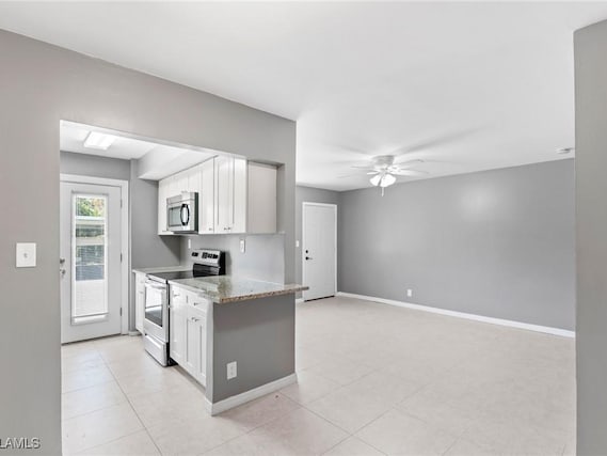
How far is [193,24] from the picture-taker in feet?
5.53

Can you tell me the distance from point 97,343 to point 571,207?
6510 millimetres

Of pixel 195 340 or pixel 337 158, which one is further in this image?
pixel 337 158

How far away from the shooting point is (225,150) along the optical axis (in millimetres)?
2609

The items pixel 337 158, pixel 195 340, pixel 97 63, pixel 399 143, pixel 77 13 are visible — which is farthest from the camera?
pixel 337 158

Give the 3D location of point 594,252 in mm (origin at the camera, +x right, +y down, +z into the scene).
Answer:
(1454, 123, 1618)

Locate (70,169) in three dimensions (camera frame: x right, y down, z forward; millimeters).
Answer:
(-2922, -737, 4152)

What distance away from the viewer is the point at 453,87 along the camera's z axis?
238 cm

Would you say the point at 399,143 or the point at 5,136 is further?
the point at 399,143

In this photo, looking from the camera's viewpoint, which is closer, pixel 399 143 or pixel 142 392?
pixel 142 392

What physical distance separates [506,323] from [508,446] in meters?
3.45

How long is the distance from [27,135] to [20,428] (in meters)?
1.55

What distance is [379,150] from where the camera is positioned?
13.5 feet

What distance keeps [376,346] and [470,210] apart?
9.66 ft

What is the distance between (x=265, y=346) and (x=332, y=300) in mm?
4277

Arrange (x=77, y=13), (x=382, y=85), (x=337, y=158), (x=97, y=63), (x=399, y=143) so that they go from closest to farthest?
(x=77, y=13) → (x=97, y=63) → (x=382, y=85) → (x=399, y=143) → (x=337, y=158)

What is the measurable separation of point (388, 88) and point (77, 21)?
75.8 inches

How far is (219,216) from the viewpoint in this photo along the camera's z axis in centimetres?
334

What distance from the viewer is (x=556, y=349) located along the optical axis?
3980 millimetres

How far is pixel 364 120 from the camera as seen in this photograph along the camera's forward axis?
10.1 feet

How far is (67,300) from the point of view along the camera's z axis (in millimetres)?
4097

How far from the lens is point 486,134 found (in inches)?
135

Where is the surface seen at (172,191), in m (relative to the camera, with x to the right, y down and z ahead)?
(-1.76, -0.49, 4.42)
